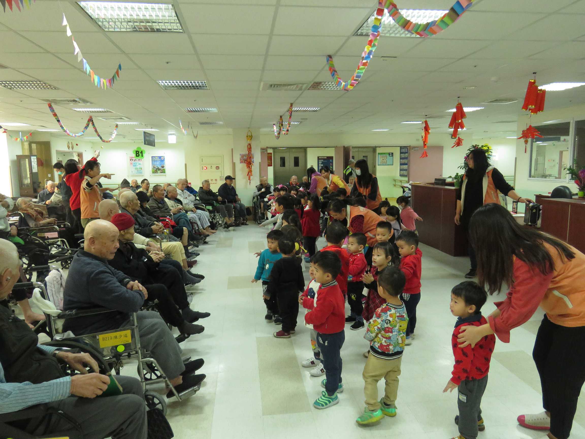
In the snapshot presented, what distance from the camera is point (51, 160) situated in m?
15.0

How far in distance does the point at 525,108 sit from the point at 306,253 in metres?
3.91

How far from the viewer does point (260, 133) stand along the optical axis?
49.3ft

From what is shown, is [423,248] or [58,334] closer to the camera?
[58,334]

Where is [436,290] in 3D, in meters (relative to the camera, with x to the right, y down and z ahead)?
(1.82, 0.90, 4.59)

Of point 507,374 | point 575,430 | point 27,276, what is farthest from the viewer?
point 27,276

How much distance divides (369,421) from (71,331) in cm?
186

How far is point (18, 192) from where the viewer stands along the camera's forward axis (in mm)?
13891

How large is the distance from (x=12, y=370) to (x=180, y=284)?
188 cm

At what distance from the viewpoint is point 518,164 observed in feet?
37.0

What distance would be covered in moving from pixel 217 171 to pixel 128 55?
11602mm

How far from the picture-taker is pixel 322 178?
7.42 meters

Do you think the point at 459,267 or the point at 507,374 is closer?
the point at 507,374

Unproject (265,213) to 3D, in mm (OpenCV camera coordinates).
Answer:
(-746, -182, 10227)

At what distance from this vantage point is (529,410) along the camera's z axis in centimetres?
231

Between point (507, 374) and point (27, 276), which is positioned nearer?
point (507, 374)

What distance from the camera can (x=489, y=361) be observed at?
189 centimetres

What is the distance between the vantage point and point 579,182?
4.68m

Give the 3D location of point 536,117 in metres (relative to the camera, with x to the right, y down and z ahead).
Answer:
(7.00, -2.93, 10.43)

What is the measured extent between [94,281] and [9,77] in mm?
4909

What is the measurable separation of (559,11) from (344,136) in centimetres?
1308

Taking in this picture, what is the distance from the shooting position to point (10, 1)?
70.7 inches

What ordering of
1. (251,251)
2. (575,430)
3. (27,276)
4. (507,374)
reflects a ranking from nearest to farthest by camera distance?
(575,430)
(507,374)
(27,276)
(251,251)
